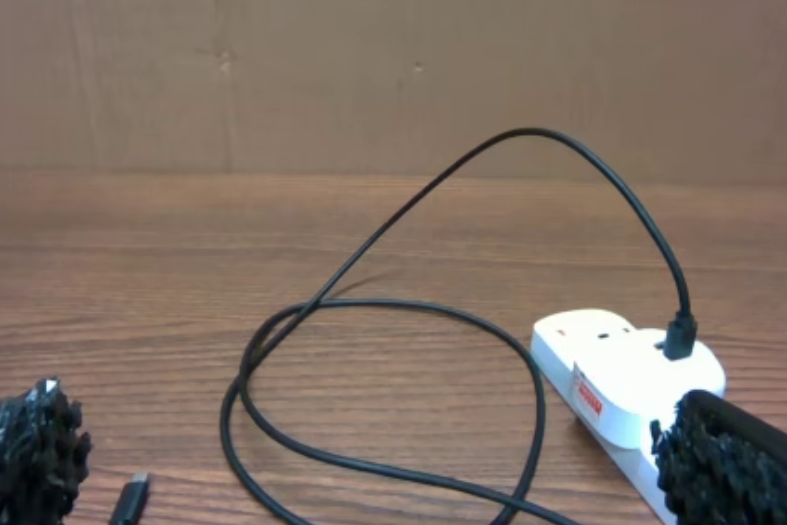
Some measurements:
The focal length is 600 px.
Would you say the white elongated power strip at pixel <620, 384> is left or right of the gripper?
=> right
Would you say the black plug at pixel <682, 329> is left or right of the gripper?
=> right
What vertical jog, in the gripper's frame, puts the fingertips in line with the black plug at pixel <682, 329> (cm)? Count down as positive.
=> 10.5
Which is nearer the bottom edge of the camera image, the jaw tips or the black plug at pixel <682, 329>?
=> the jaw tips
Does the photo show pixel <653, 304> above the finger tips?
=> yes
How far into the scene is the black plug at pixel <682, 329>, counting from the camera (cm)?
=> 28.6
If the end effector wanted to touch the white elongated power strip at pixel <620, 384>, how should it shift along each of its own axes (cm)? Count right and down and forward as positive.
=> 11.2, 12.7, 15.1
